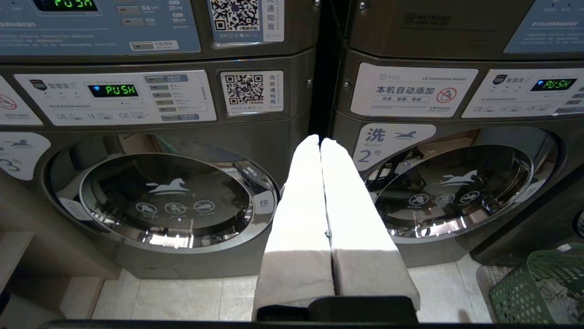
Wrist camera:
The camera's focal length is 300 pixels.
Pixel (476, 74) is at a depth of 0.493 meters.
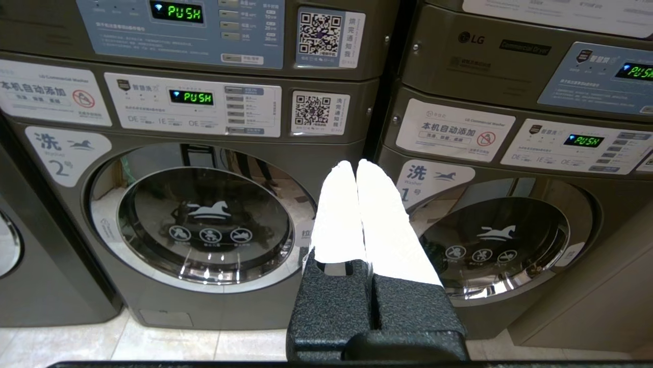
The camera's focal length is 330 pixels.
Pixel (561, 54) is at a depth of 0.514 meters.
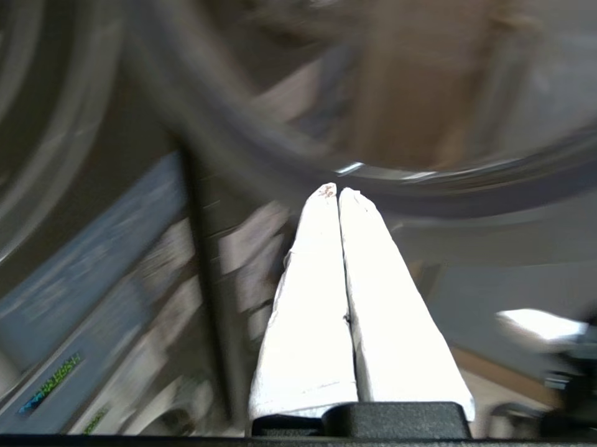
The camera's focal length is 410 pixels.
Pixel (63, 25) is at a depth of 0.414 meters.
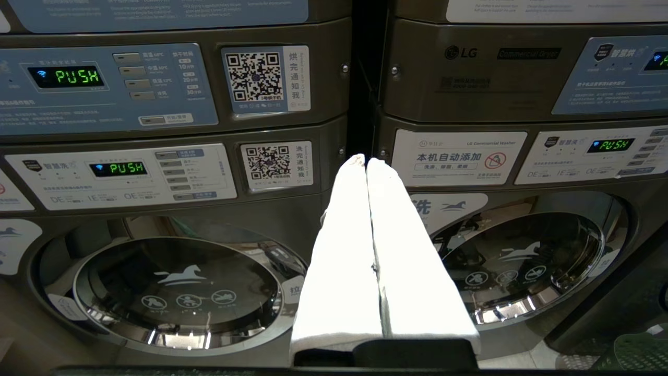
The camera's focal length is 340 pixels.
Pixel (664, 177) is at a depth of 0.614 meters.
